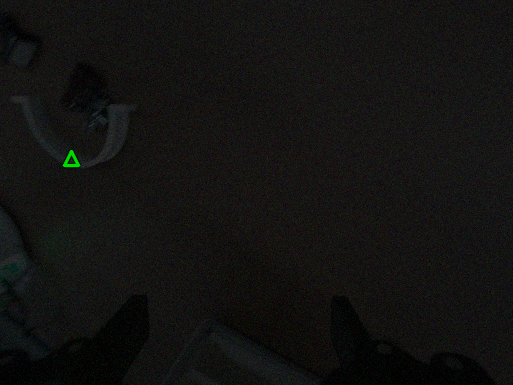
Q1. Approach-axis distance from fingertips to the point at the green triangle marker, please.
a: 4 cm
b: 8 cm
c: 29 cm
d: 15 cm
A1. c: 29 cm

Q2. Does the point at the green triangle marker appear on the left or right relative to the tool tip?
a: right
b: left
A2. b: left

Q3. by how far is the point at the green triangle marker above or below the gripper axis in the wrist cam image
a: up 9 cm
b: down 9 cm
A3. a: up 9 cm

